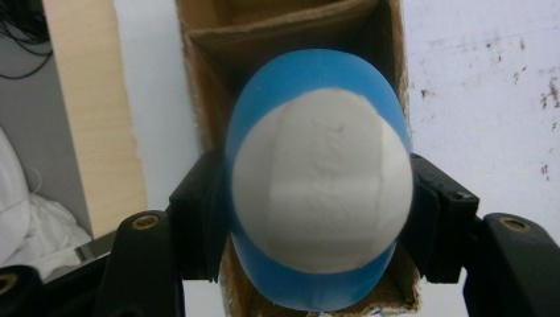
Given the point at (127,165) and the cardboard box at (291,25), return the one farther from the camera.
the point at (127,165)
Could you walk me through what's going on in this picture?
Two black gripper fingers are on either side of a rounded blue object with a large white round top, seen from above. Below it is an open cardboard box with divided compartments, resting on a pale, marked surface. Off to the left there's a strip of light wood, some dark cable and some white material.
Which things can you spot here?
Black gripper fingers, blue-and-white object, cardboard box, light wood strip, dark cable, white material
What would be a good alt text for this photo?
A black robotic gripper holds a blue object with a white top over a compartmented cardboard box.
